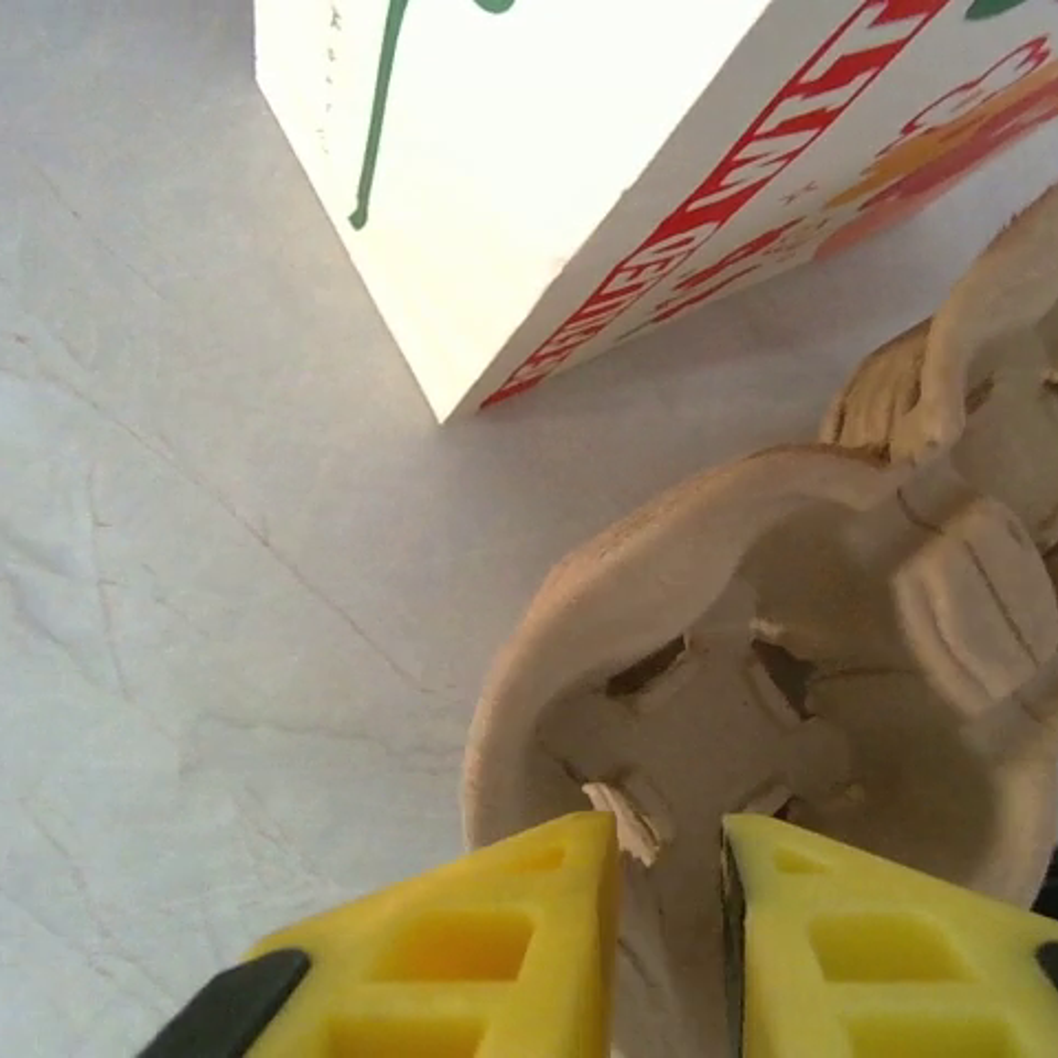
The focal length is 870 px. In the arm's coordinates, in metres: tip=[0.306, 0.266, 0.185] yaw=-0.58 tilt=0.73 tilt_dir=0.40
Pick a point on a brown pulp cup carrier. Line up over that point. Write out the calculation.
Brown pulp cup carrier: at (845, 662)
Going straight down, the gripper lands at: (400, 730)
Gap right in the image ≈ 0.074 m
Gap up in the image ≈ 0.019 m
Image right, in the arm's axes = (cos(yaw), sin(yaw)) = (cos(-0.58), sin(-0.58)) = (0.836, -0.548)
Image up, in the arm's axes = (-sin(yaw), cos(yaw)) = (0.548, 0.836)
Move = gap right × image right + gap up × image up = 0.074 × (0.836, -0.548) + 0.019 × (0.548, 0.836) = (0.072, -0.025) m
Target = tip + move = (0.306, 0.266) + (0.072, -0.025) = (0.378, 0.241) m
Length of the move = √(0.072² + (-0.025)²) = 0.076 m
Lined up to begin with (within 0.02 m)? 0.076 ≥ 0.02, so no
